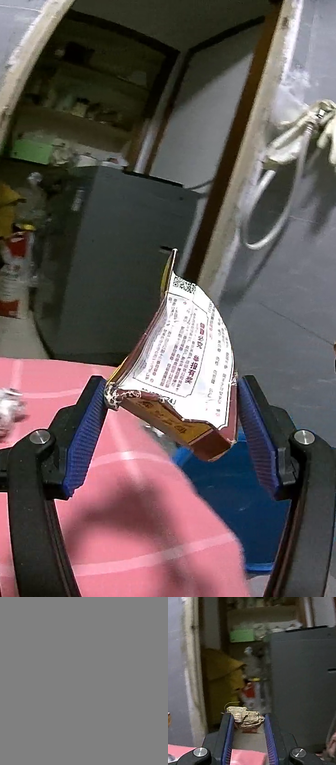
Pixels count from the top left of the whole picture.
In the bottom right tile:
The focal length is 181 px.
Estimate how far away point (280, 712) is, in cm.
107.3
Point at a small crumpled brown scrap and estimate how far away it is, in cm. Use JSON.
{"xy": [247, 719], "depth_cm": 12.5}
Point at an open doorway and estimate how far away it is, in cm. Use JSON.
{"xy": [260, 622], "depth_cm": 196.4}
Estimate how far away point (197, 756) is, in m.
0.07
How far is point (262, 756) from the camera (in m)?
0.38
